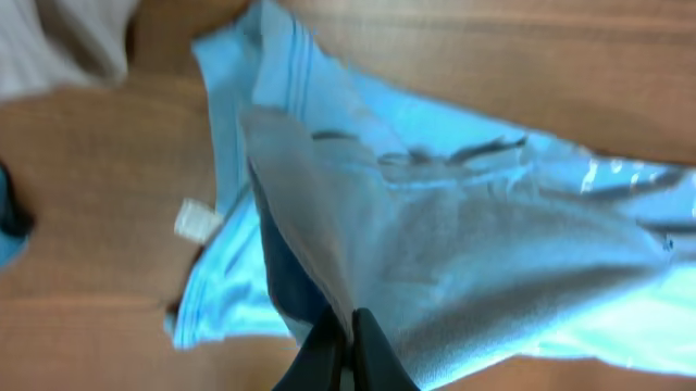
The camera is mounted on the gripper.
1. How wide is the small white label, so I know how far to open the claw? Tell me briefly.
The breadth of the small white label is about 2.5 centimeters.
